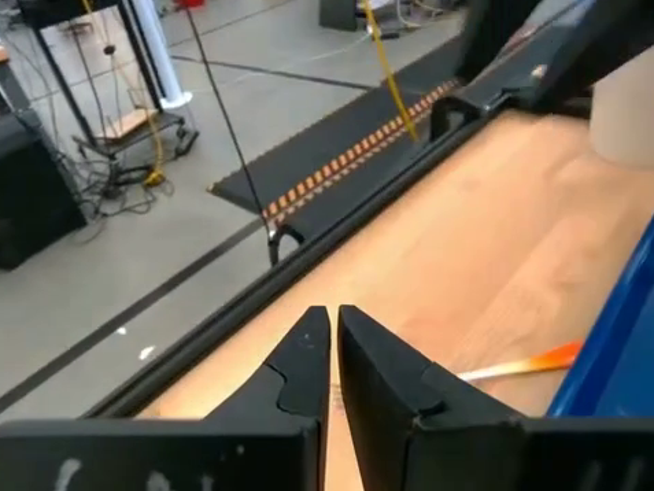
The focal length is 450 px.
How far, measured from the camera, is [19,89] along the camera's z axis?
196.4cm

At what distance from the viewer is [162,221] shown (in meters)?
2.105

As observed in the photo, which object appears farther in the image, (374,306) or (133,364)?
(133,364)

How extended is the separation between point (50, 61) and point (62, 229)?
109.3 cm

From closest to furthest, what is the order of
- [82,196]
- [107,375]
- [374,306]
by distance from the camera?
[374,306], [107,375], [82,196]

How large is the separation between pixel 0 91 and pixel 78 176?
604 mm

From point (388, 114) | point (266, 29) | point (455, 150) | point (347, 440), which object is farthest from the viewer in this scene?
point (266, 29)

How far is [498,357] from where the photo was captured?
34.9cm

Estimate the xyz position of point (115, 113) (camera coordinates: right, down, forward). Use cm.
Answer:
(-144.5, -90.5, 292.9)

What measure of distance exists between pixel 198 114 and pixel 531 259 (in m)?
3.184

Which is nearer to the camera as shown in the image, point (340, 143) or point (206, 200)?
point (206, 200)

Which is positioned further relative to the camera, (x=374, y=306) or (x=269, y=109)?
(x=269, y=109)

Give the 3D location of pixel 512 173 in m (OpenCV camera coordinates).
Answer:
(0.219, -0.086, 0.545)

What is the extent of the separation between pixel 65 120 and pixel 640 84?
3331 millimetres

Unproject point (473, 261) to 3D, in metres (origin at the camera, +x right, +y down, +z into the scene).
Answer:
(0.140, 0.015, 0.437)

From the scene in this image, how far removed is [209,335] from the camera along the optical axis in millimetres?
376

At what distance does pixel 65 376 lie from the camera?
140.1 cm

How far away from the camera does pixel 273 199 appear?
214.9cm

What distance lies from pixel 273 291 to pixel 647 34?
0.322 m

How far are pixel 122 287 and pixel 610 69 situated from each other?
182.7 centimetres

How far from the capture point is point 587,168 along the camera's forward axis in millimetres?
534

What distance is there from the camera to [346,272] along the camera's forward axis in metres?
0.445

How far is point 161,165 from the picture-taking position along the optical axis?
262.1 cm
